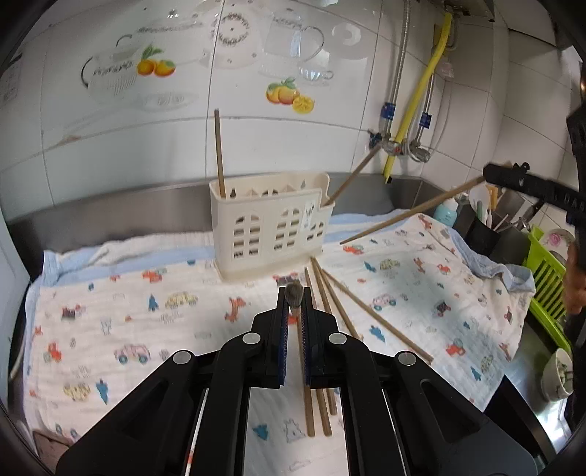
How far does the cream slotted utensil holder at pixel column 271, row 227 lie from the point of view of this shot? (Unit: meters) 0.308 metres
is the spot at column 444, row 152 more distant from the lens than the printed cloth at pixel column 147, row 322 Yes
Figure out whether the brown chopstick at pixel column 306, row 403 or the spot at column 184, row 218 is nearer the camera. The brown chopstick at pixel column 306, row 403
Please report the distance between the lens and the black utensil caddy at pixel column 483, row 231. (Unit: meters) 0.461 metres
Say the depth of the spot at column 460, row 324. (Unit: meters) 0.306 metres
